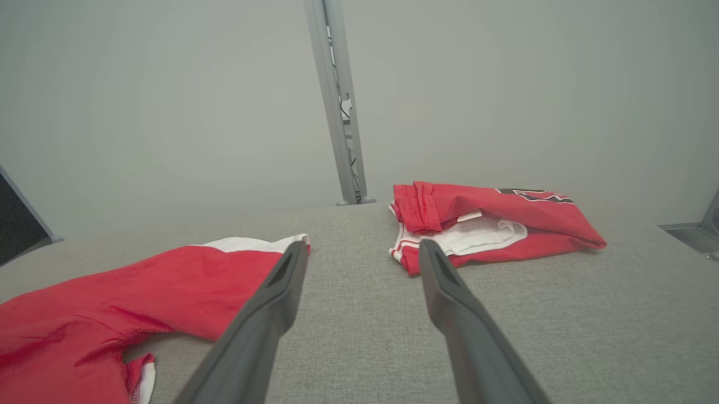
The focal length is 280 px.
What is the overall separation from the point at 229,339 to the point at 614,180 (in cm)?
94.7

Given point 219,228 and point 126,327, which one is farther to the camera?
point 219,228

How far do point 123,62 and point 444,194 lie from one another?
0.758m

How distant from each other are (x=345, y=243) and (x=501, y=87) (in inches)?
21.01

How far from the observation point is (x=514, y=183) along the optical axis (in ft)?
2.351

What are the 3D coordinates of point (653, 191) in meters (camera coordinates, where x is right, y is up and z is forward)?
(0.784, 0.088, 0.702)

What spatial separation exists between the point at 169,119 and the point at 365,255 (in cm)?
65.1

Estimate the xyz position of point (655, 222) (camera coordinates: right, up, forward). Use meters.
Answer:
(0.842, 0.005, 0.747)

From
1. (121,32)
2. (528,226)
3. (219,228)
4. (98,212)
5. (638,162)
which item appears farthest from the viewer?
(98,212)

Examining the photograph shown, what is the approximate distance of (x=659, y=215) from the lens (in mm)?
738

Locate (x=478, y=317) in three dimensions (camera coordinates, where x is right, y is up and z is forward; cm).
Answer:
(3.1, -2.4, 7.2)

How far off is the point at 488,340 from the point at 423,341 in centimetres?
15.6

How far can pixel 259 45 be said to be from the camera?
57.6cm

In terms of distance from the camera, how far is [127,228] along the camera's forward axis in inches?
32.77

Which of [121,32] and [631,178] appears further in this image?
[631,178]

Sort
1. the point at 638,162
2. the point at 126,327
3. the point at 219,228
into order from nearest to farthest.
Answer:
1. the point at 126,327
2. the point at 219,228
3. the point at 638,162

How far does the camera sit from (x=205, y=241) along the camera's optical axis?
395 mm

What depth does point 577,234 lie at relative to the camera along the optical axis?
0.268m

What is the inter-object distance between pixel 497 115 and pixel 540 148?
0.143m

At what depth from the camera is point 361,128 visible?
2.184 feet

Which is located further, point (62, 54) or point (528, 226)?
point (62, 54)

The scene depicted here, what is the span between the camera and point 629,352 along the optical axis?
183mm

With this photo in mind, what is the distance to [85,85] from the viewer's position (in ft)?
2.041
